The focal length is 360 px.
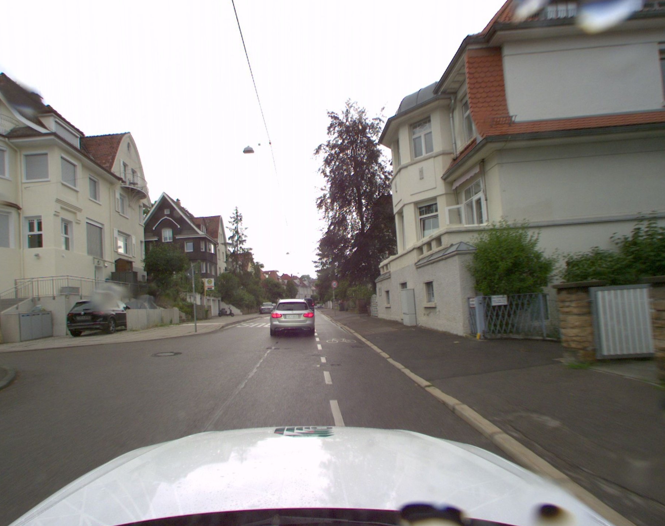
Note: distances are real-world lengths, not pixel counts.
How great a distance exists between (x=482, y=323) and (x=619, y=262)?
12.8 ft

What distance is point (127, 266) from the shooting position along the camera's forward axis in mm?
24772

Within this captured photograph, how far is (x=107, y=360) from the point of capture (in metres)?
8.01

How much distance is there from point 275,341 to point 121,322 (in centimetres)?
962

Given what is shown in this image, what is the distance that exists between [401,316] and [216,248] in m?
46.1

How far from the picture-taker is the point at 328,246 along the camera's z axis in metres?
24.7

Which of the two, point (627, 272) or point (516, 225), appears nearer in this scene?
point (627, 272)

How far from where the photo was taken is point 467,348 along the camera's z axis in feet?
26.5

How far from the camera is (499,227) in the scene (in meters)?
10.5

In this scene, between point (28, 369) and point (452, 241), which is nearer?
point (28, 369)

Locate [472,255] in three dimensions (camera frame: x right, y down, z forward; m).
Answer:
(3.69, -0.16, 10.02)

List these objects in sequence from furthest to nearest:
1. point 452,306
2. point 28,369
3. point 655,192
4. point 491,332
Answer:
point 655,192
point 452,306
point 491,332
point 28,369

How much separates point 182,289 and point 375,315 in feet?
53.3

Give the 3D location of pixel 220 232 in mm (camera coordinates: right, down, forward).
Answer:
(-19351, -5060, 59591)

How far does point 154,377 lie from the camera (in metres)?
6.24

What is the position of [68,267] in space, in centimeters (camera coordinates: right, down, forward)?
(-1555, 25, 1948)

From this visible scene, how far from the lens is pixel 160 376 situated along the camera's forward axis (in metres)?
6.23

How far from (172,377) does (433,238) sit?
8.98m

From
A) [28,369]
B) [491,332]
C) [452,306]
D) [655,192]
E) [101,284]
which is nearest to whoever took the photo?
[28,369]

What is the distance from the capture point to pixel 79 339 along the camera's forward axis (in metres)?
13.6

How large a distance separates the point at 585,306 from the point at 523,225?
551 centimetres

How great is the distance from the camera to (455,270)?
10.3 meters

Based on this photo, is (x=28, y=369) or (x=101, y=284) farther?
(x=101, y=284)
